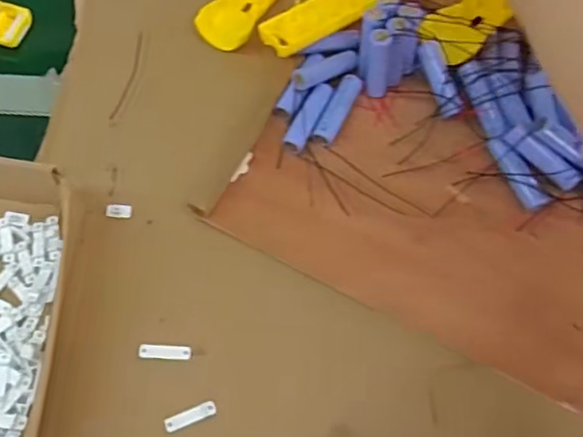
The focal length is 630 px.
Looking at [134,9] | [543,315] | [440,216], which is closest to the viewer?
[543,315]

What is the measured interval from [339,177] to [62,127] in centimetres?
25.2

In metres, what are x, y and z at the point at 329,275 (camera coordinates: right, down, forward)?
(0.029, 0.044, 0.488)

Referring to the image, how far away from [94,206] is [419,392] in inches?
11.61

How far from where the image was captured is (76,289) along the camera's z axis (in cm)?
49.0

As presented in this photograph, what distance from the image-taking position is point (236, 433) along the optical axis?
1.501ft

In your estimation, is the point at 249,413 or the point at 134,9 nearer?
the point at 249,413

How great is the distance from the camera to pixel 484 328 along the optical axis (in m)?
0.463

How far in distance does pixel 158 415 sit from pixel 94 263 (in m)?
0.129

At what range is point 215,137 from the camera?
1.770 ft

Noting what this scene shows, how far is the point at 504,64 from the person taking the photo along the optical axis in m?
0.531

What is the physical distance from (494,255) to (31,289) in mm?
356

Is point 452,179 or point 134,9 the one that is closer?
point 452,179

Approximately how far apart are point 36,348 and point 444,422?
294 mm

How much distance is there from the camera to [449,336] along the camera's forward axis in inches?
18.32

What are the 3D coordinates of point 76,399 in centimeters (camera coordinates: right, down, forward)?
(-15.7, 13.1, 45.9)

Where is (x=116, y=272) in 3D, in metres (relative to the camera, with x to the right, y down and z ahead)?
(-0.139, 0.043, 0.497)

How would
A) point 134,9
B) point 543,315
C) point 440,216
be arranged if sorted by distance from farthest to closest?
point 134,9 > point 440,216 > point 543,315

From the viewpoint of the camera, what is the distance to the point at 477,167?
0.510m

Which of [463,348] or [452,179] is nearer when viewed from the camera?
[463,348]

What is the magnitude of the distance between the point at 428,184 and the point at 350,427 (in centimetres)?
19.7

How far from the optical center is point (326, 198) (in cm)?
51.0

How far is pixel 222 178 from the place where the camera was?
0.523 metres
